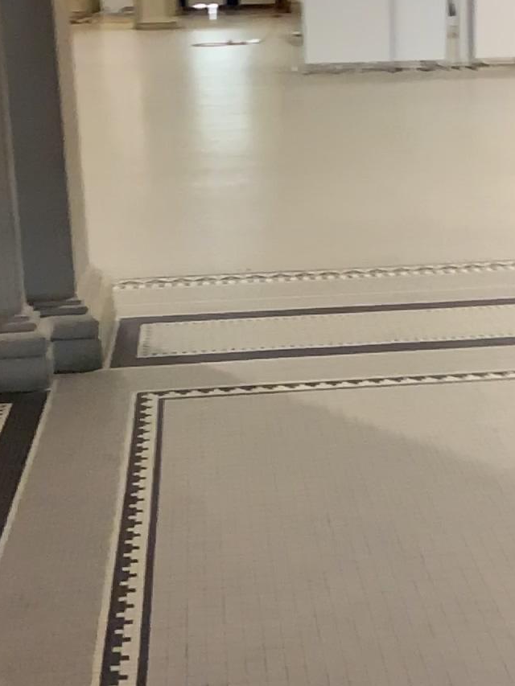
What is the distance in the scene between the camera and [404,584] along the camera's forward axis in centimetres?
322

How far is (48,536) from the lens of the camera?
360 cm

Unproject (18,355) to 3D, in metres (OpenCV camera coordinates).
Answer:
(-0.89, 0.04, 4.88)

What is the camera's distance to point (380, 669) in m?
2.85

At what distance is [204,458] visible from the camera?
4.09m

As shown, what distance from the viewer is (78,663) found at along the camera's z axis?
297 centimetres

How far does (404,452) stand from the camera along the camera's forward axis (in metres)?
4.06

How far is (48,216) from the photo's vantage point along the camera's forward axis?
4.94 metres

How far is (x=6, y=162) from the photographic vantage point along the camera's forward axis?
4836mm

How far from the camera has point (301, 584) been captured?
128 inches
